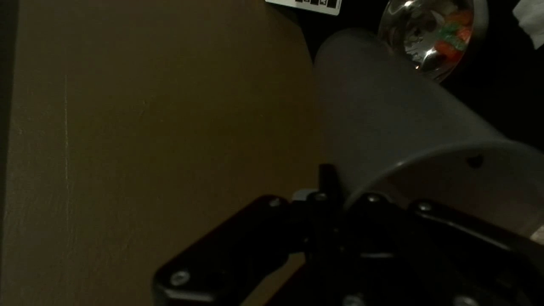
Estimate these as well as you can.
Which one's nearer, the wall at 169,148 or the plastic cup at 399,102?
The plastic cup.
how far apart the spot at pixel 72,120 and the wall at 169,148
130 mm.
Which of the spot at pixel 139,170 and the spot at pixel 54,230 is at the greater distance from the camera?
The spot at pixel 139,170.
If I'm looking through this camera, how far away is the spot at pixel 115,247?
380 mm.
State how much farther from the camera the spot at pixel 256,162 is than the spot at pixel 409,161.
379 mm.
